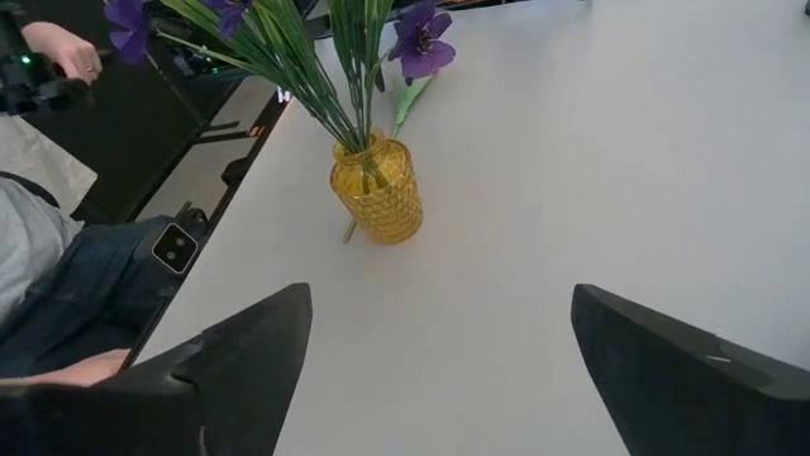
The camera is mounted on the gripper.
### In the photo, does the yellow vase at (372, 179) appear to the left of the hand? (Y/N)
Y

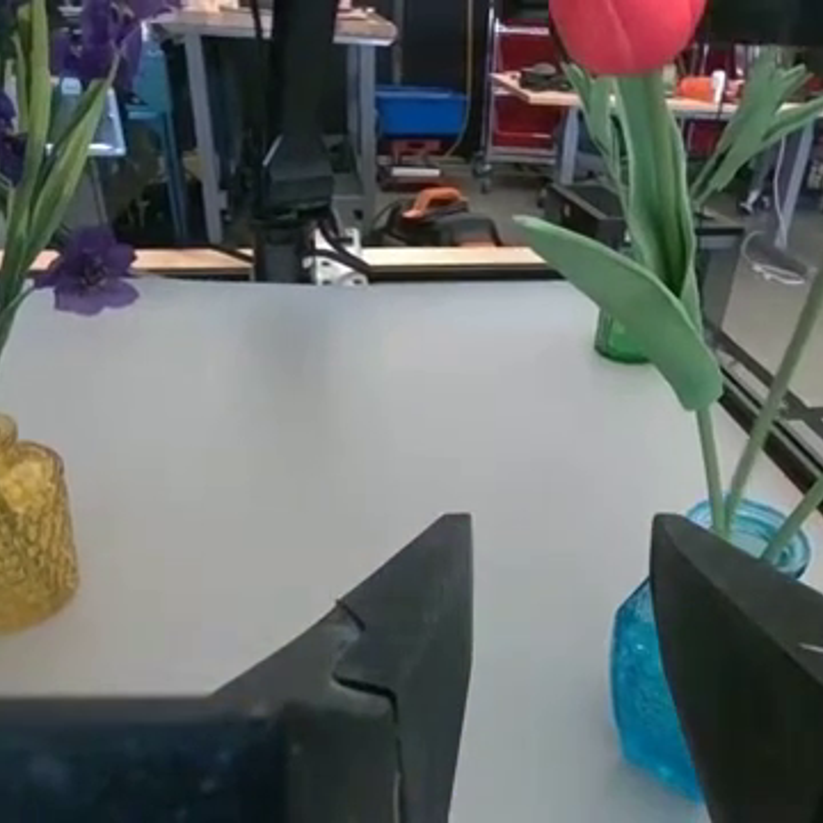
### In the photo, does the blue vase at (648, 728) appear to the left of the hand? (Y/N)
N

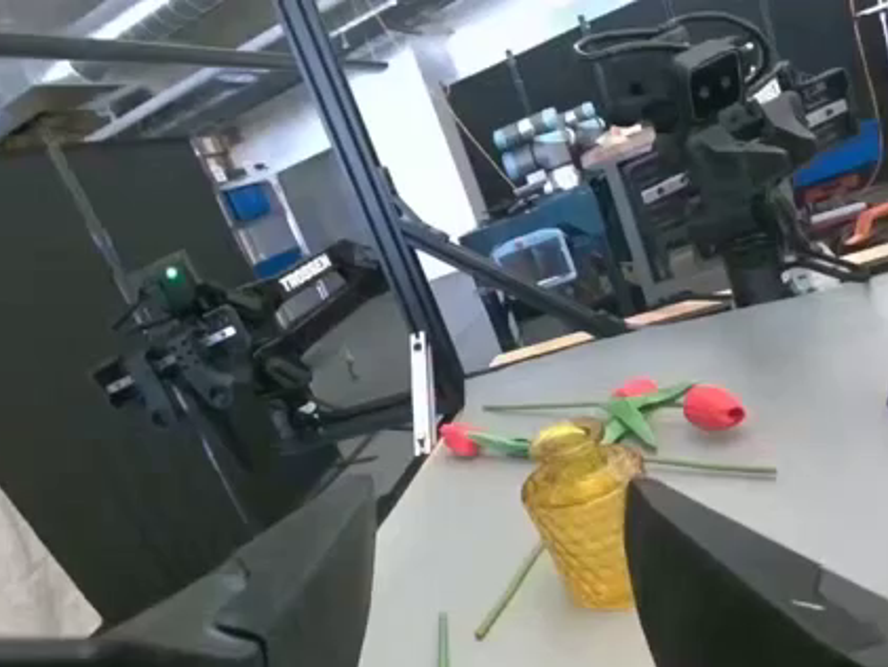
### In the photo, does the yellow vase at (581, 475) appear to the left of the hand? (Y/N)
N

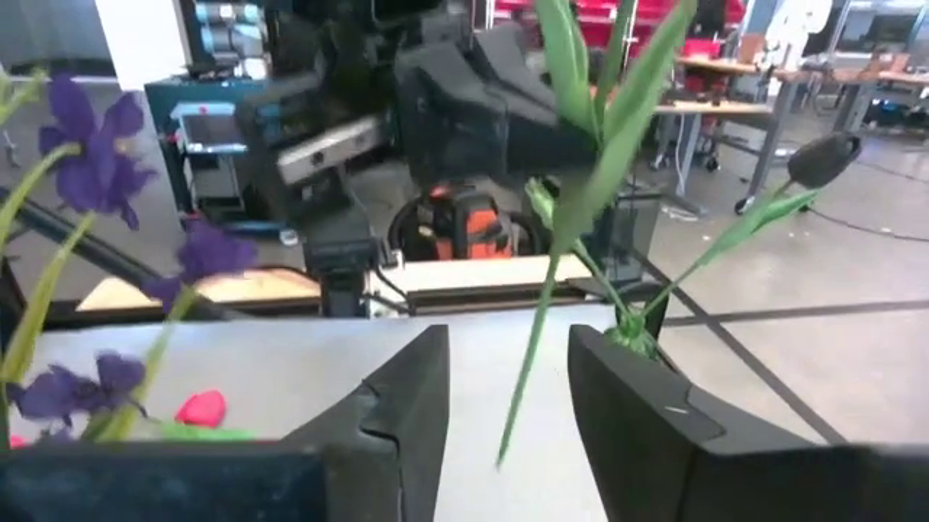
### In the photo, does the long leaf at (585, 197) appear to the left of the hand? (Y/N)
N

